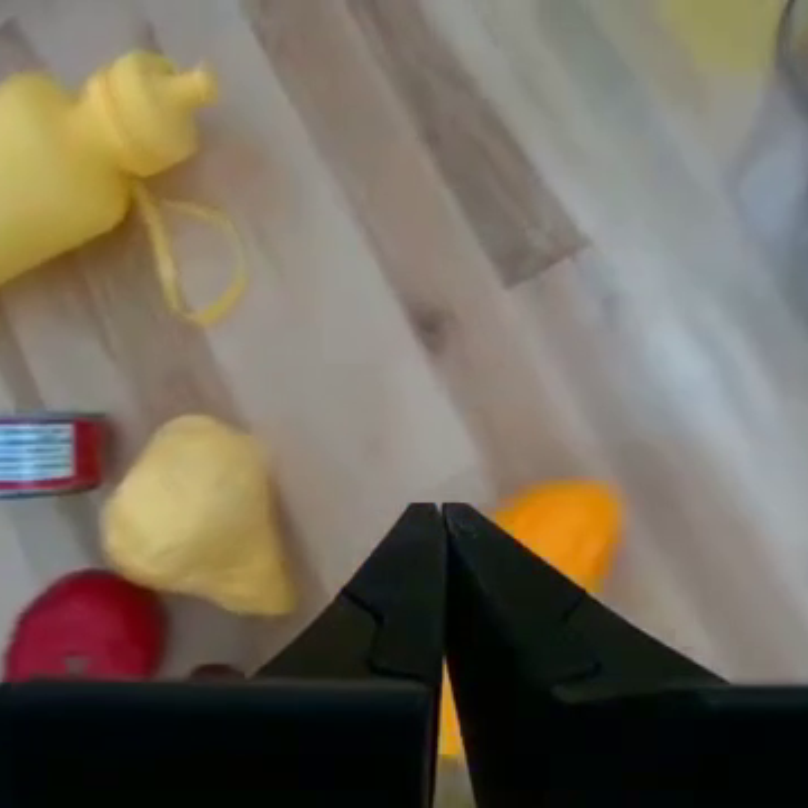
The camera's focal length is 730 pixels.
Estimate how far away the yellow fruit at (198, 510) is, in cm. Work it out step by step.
Physical size ≈ 7.2 cm
Edges: (198, 416), (198, 595)
Size in pixels = 595 − 416 = 179 px
Depth = focal length × physical size ÷ size in pixels = 730 × 7.2 ÷ 179 = 29.4 cm
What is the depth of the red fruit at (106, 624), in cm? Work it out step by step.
Physical size ≈ 6.0 cm
Edges: (15, 626), (164, 624)
Size in pixels = √((164 − 15)² + (626 − 624)²) = 149 px
Depth = focal length × physical size ÷ size in pixels = 730 × 6.0 ÷ 149 = 29.4 cm
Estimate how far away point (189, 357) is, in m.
0.342
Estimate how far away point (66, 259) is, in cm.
36.0
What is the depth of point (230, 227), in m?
0.341
